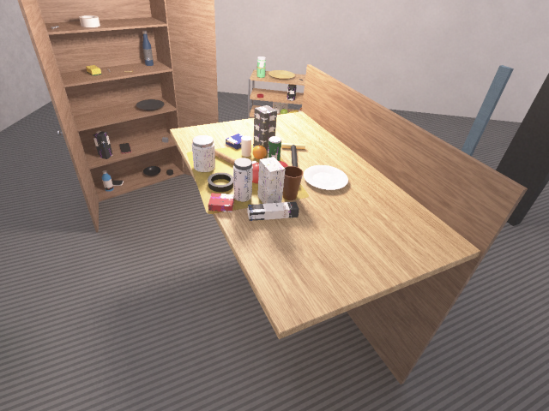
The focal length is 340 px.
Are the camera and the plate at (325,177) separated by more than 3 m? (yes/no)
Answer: No
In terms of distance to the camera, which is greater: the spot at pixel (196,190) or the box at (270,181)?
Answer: The spot at pixel (196,190)
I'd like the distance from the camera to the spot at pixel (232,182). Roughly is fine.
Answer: Approx. 1.3 m
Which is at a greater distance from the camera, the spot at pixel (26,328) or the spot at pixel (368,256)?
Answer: The spot at pixel (26,328)
